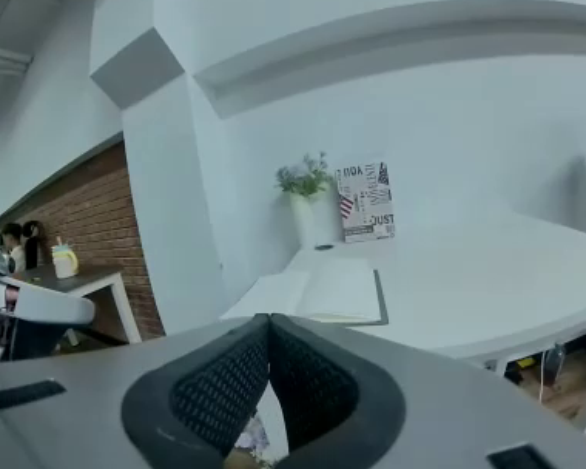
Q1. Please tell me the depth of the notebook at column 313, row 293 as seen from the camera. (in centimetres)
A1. 46.6 centimetres

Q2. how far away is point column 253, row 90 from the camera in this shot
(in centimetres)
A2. 80.9 centimetres

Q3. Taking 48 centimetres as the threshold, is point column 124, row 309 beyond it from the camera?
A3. Yep

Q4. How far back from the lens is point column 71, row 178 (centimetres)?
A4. 125.6 centimetres

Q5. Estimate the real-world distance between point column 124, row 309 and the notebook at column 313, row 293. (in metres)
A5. 1.138 metres

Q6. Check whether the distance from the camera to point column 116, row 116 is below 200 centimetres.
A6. Yep

